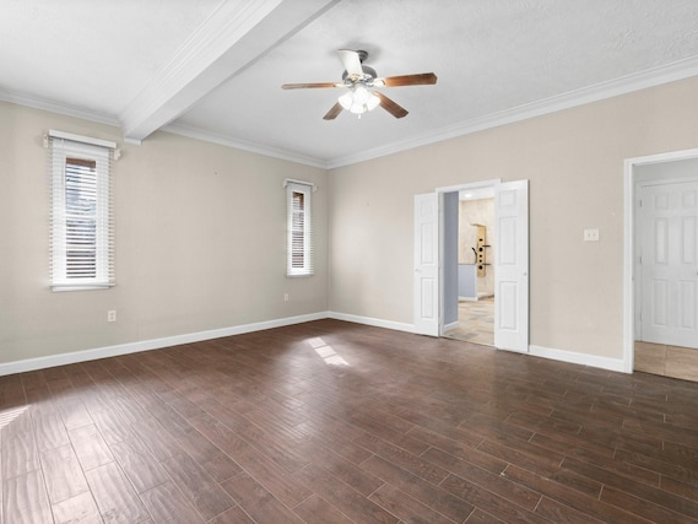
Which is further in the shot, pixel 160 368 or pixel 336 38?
pixel 160 368

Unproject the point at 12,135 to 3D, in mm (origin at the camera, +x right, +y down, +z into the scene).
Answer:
(-3453, -1297, 3522)

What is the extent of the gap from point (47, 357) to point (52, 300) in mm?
619

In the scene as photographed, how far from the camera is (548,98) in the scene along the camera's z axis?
3803 mm

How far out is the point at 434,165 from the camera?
16.3ft

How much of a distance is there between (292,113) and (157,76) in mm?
1453

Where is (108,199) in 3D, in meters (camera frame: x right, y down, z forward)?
(-2.84, -0.74, 4.05)

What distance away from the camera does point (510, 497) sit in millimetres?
1702

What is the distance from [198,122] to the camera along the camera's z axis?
4.46 m

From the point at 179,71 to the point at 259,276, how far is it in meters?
3.12

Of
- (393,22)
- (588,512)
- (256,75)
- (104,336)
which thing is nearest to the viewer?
(588,512)

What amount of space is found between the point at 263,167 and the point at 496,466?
4985 millimetres

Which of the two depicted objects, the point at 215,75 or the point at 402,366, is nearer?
the point at 215,75

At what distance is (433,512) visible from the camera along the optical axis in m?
1.61

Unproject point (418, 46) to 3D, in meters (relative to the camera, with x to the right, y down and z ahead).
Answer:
(0.58, -1.78, 2.81)

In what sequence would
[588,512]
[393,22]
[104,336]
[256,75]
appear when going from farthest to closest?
[104,336] > [256,75] > [393,22] > [588,512]

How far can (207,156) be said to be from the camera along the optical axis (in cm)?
489

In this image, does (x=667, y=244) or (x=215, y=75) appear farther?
(x=667, y=244)

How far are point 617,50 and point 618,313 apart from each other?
96.5 inches

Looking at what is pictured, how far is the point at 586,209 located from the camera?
12.1ft

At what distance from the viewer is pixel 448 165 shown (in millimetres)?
4829

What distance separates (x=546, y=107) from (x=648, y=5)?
1.55 m

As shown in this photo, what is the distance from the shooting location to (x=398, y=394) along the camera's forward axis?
9.77ft
